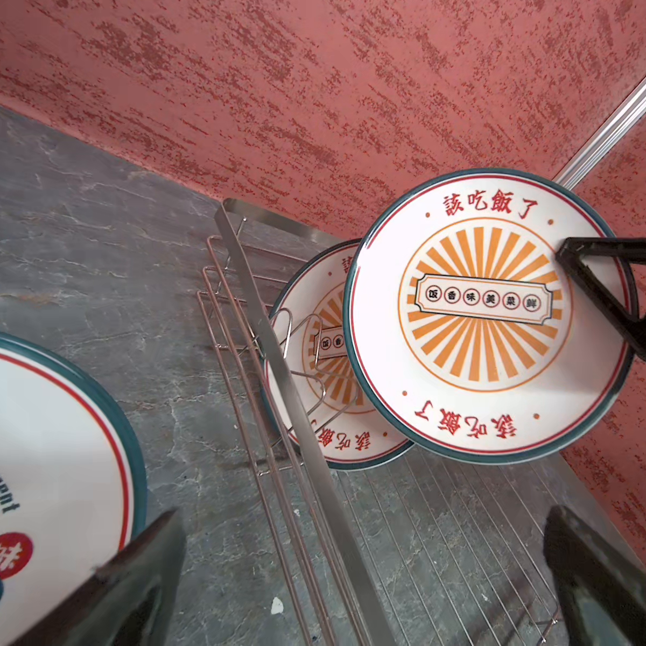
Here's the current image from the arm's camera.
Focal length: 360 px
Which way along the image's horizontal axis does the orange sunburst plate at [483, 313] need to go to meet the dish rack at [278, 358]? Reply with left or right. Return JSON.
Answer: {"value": "left"}
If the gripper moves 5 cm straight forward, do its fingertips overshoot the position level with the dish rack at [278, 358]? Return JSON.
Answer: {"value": false}
